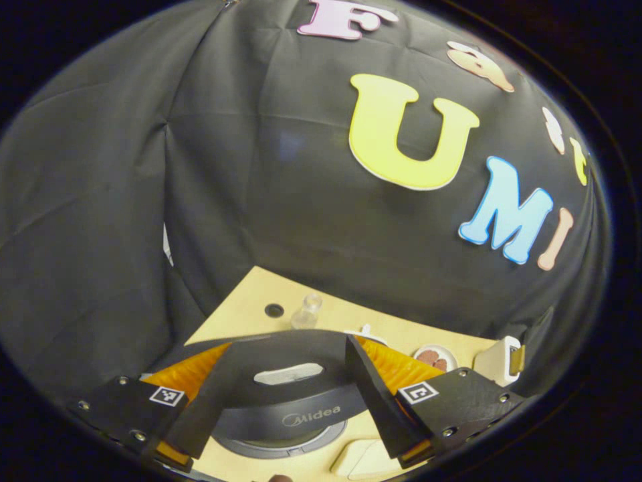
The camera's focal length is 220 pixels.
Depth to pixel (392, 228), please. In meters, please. About 0.56 meters from the camera.
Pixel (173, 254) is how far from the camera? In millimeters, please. That's 719 millimeters.
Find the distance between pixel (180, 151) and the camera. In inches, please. Maybe 20 inches.
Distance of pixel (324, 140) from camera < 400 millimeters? No
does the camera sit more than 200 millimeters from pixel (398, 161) Yes
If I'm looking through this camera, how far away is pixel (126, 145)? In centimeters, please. Pixel (126, 145) sits about 34 centimeters away.
